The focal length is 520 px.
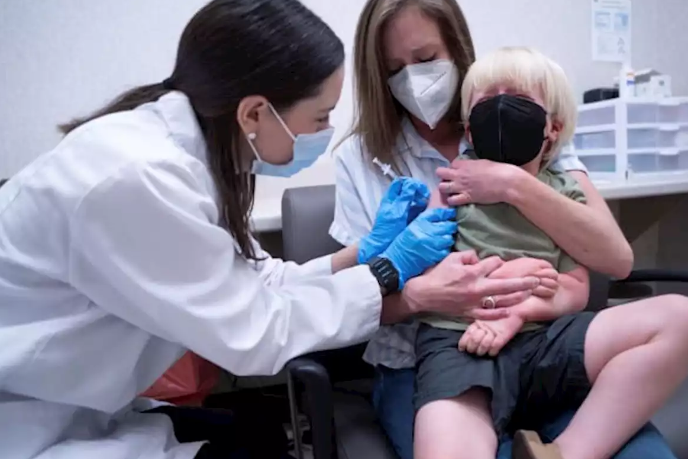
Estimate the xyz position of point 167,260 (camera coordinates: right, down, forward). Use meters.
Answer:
(-0.29, 0.05, 0.85)

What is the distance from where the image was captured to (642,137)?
2082 millimetres

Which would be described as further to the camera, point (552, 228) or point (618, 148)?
point (618, 148)

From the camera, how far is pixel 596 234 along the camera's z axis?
1.09 meters

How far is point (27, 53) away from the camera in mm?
1778

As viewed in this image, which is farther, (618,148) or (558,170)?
(618,148)

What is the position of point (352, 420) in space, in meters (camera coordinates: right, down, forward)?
(0.02, 0.45, 1.24)

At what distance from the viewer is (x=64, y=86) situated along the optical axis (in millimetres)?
1821

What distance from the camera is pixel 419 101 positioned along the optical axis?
1252 mm

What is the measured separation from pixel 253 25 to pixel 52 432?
77cm

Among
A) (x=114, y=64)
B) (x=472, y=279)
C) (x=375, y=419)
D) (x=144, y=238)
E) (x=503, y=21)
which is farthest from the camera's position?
(x=503, y=21)

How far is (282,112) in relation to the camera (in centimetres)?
102

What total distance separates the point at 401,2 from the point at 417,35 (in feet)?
0.29

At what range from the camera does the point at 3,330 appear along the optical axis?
33.3 inches

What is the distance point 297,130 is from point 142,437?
64cm

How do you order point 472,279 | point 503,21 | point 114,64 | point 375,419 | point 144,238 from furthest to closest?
point 503,21
point 114,64
point 375,419
point 472,279
point 144,238

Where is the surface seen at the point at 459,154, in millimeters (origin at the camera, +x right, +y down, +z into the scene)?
(293, -190, 1310)

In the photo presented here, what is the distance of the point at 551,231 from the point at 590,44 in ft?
5.34

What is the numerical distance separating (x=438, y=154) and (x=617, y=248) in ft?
1.55

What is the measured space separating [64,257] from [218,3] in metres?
0.52

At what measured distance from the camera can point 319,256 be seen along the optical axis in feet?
4.58

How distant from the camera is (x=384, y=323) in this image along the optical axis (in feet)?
3.87

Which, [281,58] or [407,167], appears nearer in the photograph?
[281,58]
